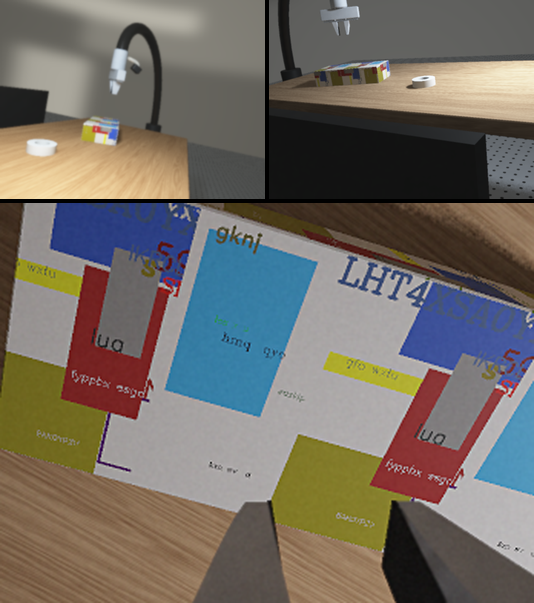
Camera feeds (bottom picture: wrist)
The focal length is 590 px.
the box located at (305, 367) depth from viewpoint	21cm
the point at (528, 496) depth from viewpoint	23cm
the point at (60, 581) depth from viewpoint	30cm
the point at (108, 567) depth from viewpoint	30cm
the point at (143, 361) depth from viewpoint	20cm
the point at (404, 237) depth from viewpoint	24cm
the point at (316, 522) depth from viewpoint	23cm
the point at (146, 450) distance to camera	22cm
